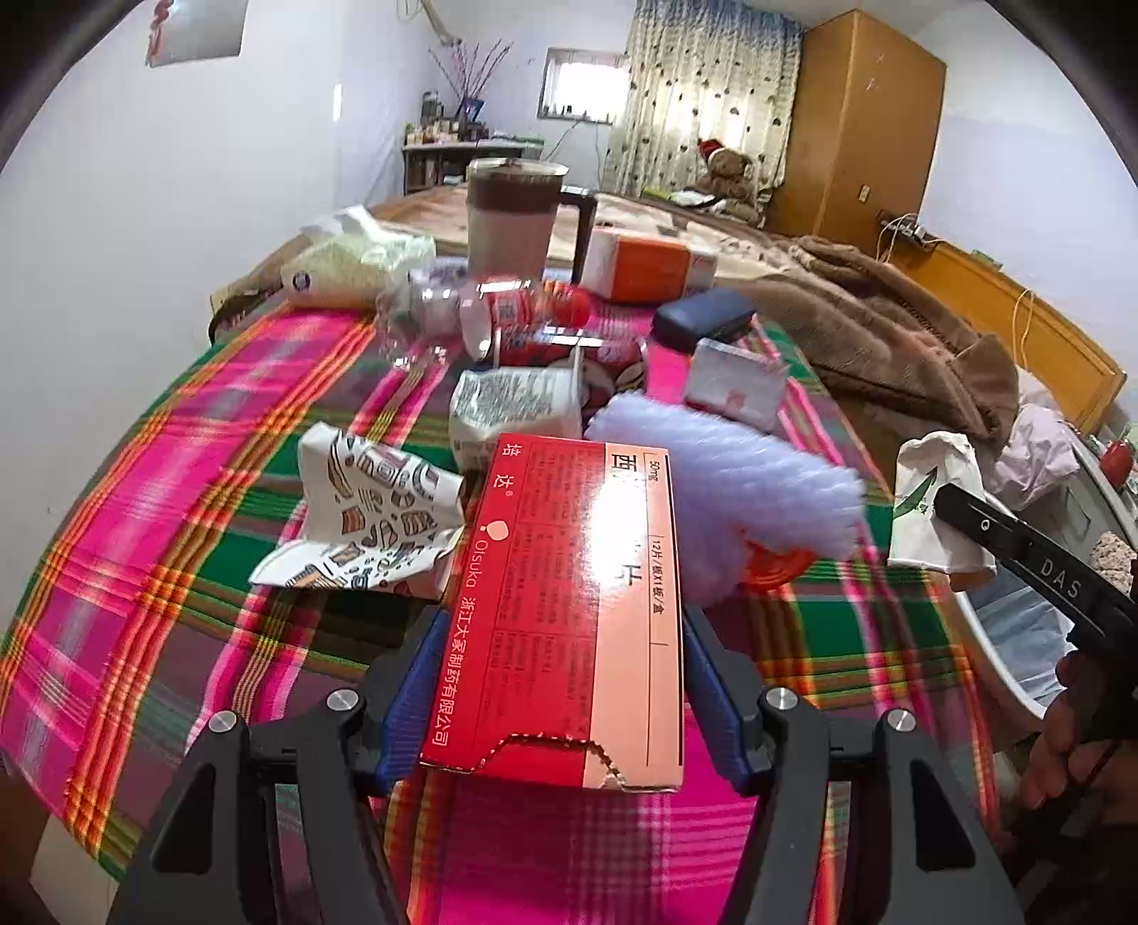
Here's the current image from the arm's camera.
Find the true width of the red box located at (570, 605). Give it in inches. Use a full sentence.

The real width of the red box located at (570, 605) is roughly 2.2 inches.

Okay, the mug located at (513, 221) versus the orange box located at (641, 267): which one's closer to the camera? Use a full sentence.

Between the mug located at (513, 221) and the orange box located at (641, 267), the one closer to the camera is the mug.

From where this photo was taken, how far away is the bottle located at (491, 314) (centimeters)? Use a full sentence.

The depth of the bottle located at (491, 314) is 25.9 centimeters.

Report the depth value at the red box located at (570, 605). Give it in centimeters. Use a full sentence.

The camera sees the red box located at (570, 605) at a depth of 10.3 centimeters.

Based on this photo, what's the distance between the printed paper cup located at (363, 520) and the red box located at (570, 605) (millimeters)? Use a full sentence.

From the printed paper cup located at (363, 520) to the red box located at (570, 605) it is 108 millimeters.

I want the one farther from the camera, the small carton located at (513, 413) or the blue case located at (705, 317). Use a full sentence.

Ranking the small carton located at (513, 413) and the blue case located at (705, 317) by depth, the farther comes out as the blue case.

